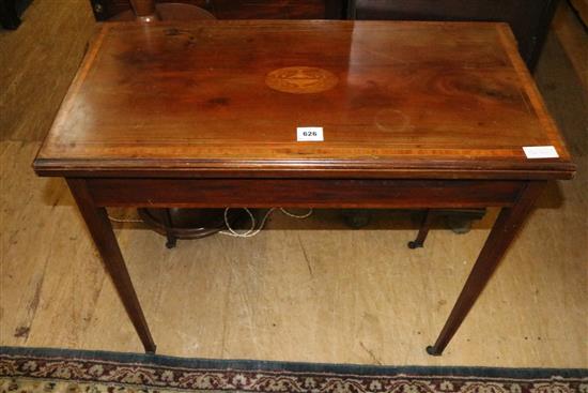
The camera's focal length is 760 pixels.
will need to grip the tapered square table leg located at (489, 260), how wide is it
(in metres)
0.04
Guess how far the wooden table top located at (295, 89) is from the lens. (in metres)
1.47
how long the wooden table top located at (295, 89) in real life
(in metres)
0.91
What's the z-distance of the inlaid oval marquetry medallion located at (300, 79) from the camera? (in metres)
1.49
